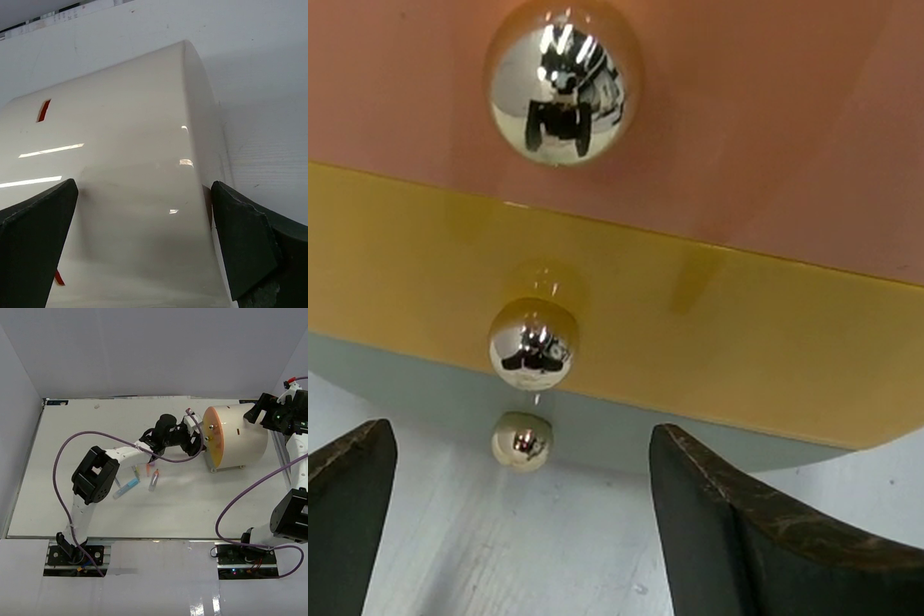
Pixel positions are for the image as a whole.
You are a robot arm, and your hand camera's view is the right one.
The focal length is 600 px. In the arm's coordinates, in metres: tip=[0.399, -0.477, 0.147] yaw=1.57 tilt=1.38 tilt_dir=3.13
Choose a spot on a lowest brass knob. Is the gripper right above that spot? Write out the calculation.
Lowest brass knob: pixel (519, 440)
Going straight down, the gripper lands at: (516, 544)
Offset right in the picture ~ 0.000 m
Offset up in the picture ~ 0.022 m
Picture right, in the arm's axes = (cos(yaw), sin(yaw)) = (cos(1.57), sin(1.57)) = (0.001, 1.000)
Picture up, in the arm's axes = (-sin(yaw), cos(yaw)) = (-1.000, 0.001)
Move = offset right * picture right + offset up * picture up = 0.000 * (0.001, 1.000) + 0.022 * (-1.000, 0.001) = (-0.022, 0.000) m
New position = tip + move = (0.399, -0.477) + (-0.022, 0.000) = (0.377, -0.477) m
Distance to move = sqrt((-0.022)**2 + 0.000**2) = 0.022 m
Lined up (within 0.02 m)? 0.022 >= 0.02, so no
